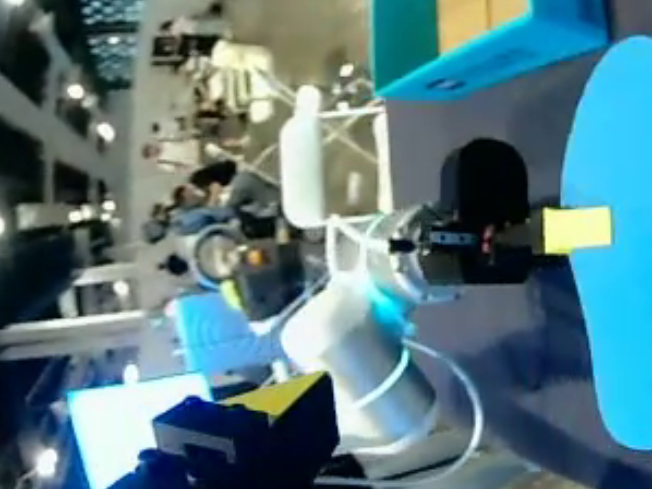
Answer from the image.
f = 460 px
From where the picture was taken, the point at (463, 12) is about 69 cm away.
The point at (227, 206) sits 368 cm from the camera.
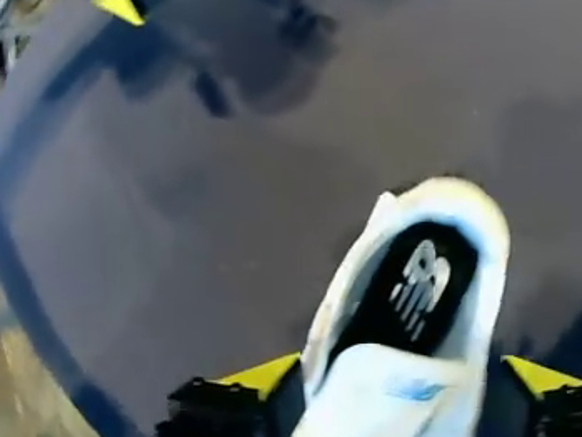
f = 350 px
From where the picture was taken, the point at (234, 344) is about 28 cm away.
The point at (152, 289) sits 30 cm from the camera.
